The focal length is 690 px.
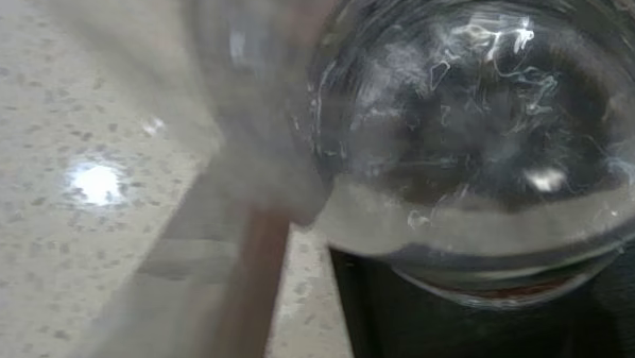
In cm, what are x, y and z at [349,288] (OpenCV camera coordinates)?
(1.0, 3.1, 19.8)

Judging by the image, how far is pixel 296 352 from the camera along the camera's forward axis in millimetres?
208

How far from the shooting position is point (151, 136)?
0.240 m

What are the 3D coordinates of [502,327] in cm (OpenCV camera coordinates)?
(5.1, 4.1, 18.4)

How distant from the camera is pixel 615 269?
0.590 ft

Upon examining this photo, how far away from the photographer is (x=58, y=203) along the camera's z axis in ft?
0.801

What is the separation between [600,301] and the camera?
0.177 meters

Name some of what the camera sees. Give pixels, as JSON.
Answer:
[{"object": "clear water bottle", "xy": [486, 96]}]

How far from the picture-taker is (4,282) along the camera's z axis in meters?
0.243

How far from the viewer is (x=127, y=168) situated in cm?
24.0

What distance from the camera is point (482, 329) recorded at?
0.186 metres
